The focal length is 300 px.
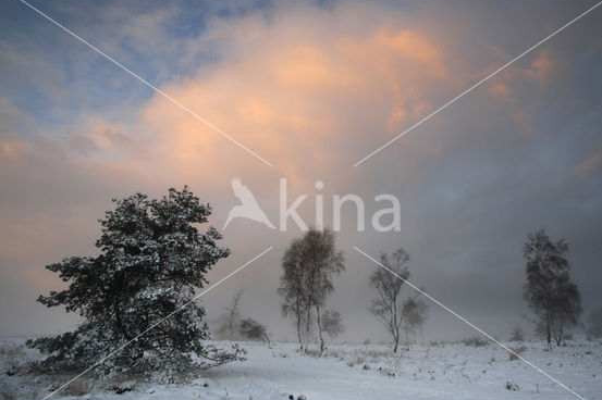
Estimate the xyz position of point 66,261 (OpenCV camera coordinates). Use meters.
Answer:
(-9.59, 2.58, 12.51)

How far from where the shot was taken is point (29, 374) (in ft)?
40.7

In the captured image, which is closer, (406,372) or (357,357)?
(406,372)

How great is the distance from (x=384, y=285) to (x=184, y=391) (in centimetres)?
2446

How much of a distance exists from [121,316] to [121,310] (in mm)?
318

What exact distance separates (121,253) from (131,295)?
2116 millimetres

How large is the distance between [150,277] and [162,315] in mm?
1795

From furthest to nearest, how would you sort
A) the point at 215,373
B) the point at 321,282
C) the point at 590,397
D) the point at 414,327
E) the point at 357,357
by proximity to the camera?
the point at 414,327
the point at 321,282
the point at 357,357
the point at 215,373
the point at 590,397

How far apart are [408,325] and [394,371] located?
51.1 meters

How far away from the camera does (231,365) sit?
18132mm

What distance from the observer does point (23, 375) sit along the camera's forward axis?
12305mm

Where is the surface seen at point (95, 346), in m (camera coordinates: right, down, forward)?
(-8.33, 6.00, 12.23)

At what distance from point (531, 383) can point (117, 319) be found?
19.1m

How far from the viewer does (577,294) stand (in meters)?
33.0

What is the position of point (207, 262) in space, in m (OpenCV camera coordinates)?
(-4.47, 3.07, 14.33)

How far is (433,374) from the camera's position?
16355mm

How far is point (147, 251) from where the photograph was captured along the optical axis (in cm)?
1334

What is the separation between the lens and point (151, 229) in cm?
1450

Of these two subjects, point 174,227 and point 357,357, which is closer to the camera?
point 174,227

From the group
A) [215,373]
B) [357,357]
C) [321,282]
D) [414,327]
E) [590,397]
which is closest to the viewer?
[590,397]

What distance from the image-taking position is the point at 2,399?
917 cm

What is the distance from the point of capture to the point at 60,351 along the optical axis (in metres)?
12.5
